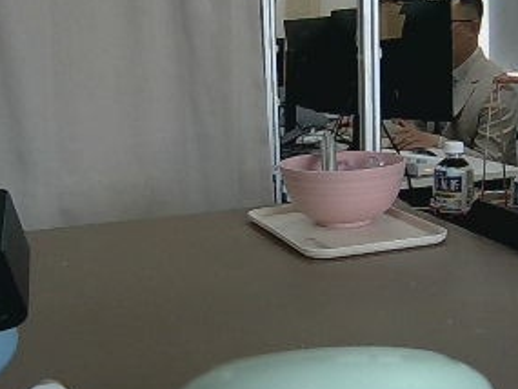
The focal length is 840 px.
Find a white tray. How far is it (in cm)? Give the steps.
Position in the image: (400, 228)
Opposite edges: (265, 230), (445, 233)
Span in the image = √((445 - 265)² + (233 - 230)²) = 180 px
Physical span ≈ 26.2 cm
Depth = focal length · physical span / span in the image = 840 · 26.2 / 180 = 122.3 cm
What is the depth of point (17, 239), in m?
0.338
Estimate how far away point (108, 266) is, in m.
1.136
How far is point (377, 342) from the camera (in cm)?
81.6
